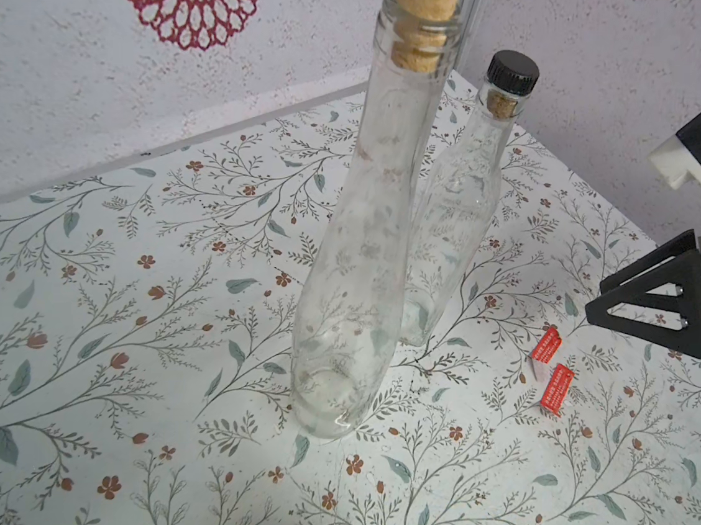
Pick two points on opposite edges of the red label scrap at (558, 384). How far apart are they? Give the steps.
Real size ≈ 5.4 cm
Endpoints: (548, 410), (566, 366)
Size in the image = √((566 − 548)² + (410 − 366)²) = 48 px
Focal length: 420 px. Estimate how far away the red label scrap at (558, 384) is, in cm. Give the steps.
Distance = focal length × real size / size in the image = 420 × 5.4 / 48 = 47.2 cm
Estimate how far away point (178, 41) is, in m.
0.486
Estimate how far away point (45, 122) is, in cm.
45.0
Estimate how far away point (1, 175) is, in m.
0.453
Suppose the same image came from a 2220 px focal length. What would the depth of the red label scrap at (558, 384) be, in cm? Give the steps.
Distance = focal length × real size / size in the image = 2220 × 5.4 / 48 = 249.8 cm
